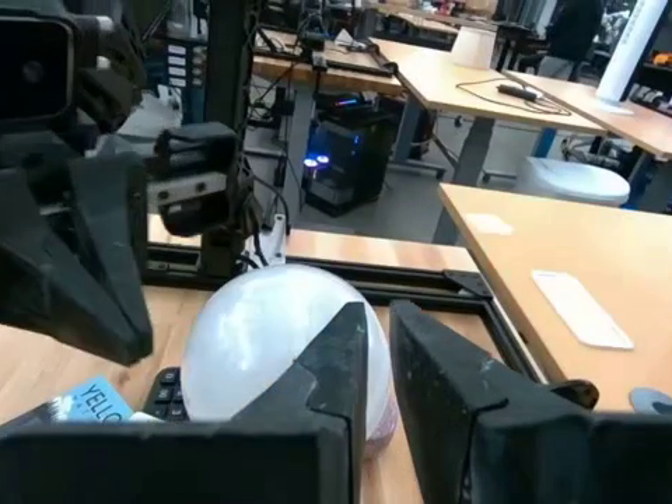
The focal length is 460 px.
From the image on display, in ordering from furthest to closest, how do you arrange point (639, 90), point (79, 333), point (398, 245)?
point (639, 90) → point (398, 245) → point (79, 333)

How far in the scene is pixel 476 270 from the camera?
0.71m

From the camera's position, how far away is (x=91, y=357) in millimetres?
453

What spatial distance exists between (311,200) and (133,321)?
2294 mm

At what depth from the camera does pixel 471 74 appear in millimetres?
2234

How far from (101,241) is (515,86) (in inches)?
86.17

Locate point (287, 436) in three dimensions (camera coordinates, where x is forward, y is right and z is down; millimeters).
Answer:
(34, -4, 14)

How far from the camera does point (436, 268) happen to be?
695 mm

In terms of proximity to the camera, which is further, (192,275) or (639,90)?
(639,90)

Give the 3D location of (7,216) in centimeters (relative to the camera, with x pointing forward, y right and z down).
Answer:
(14.8, -10.8, -1.2)

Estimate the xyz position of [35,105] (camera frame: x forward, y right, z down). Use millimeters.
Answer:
(167, -111, -54)

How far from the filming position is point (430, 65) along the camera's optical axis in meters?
2.28

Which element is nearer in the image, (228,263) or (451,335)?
(451,335)

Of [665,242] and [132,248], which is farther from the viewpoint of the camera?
[665,242]

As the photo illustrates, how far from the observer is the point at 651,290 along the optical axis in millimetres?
770

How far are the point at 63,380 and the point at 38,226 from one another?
1.120 ft

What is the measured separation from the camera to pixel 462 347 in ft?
0.26

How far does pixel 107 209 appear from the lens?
0.531ft

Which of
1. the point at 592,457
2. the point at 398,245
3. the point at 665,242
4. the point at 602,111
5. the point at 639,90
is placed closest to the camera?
the point at 592,457

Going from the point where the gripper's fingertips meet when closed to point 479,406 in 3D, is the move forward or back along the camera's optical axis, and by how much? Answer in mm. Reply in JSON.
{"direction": "back", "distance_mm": 49}

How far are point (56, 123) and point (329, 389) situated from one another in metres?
0.17

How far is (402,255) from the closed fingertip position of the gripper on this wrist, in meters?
0.61

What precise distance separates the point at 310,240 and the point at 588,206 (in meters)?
0.73

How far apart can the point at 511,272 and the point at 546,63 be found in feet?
12.04

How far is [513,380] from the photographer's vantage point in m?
0.07

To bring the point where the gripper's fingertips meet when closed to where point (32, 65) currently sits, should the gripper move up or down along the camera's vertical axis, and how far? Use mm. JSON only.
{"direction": "up", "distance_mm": 85}

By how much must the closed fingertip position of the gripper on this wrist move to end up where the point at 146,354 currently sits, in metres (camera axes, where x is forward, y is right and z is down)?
(0.034, -0.070, 0.014)
